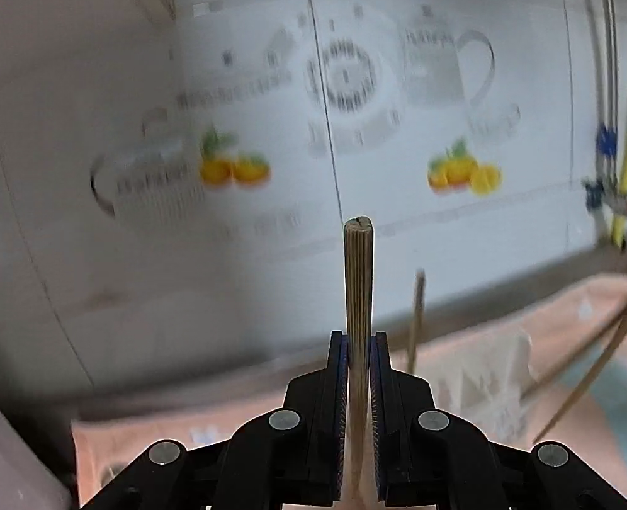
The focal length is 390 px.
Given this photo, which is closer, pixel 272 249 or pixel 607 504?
pixel 607 504

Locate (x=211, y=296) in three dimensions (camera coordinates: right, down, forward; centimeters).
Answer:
(-10.5, 4.2, 38.7)

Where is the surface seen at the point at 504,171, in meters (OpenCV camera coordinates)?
(0.222, -0.098, 0.408)

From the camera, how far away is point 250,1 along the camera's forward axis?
0.288m

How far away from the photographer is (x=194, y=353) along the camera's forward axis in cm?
40.8

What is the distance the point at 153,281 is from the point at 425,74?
34.1 centimetres

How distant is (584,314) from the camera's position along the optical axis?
0.487 meters

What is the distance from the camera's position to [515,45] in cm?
34.9

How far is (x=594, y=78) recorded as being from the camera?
38.4 centimetres

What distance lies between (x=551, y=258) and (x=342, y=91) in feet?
1.241

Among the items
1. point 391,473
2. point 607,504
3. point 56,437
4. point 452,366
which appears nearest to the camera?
point 607,504

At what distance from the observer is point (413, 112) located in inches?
14.16

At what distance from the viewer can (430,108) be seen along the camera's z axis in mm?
361

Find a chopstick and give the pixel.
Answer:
(357, 293)

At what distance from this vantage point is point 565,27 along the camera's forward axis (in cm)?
34.9

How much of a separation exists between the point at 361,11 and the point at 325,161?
151 mm

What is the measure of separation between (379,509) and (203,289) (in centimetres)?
27.8

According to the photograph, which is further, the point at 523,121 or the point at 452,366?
the point at 523,121
